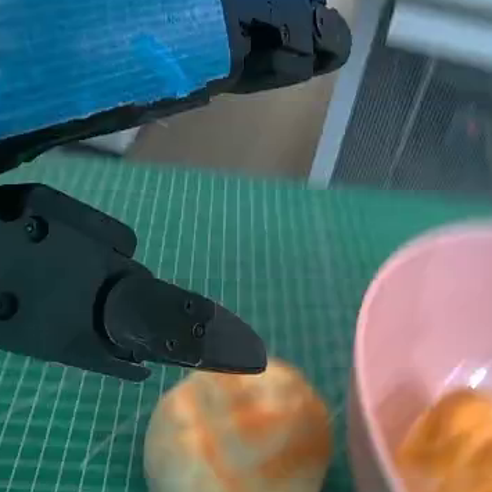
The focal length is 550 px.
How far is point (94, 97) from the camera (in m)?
0.062
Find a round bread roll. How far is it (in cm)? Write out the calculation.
Pixel: (237, 448)
Edge pixels: (146, 472), (329, 442)
Size in the image = sqrt((329 - 146)**2 + (472 - 442)**2) = 185 px
Physical size ~ 7.6 cm
Depth = focal length * physical size / size in the image = 550 * 7.6 / 185 = 22.6 cm
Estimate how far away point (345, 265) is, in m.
0.365
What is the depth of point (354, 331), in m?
0.323
